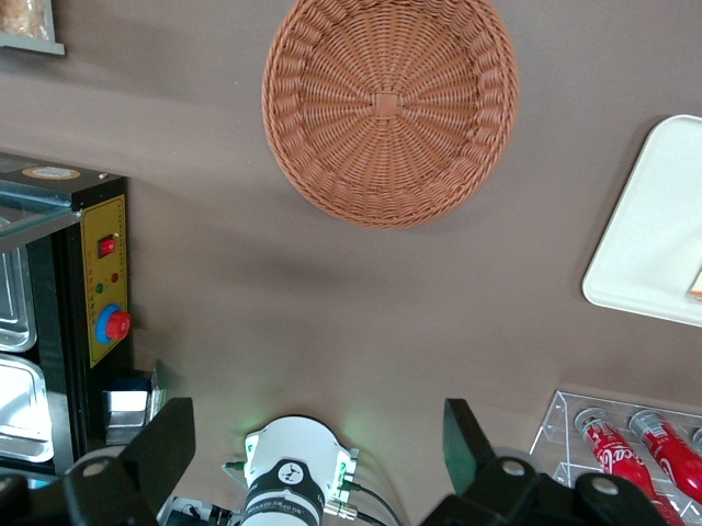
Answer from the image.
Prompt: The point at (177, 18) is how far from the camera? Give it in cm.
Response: Its depth is about 52.1cm.

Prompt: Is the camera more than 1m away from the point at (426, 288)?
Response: no

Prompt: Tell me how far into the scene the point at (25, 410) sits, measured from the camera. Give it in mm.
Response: Approximately 637mm.

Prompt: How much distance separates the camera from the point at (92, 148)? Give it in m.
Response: About 0.588m from the camera.

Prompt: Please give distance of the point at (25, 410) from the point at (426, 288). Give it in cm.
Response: roughly 62.9cm

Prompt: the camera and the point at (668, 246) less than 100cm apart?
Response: yes

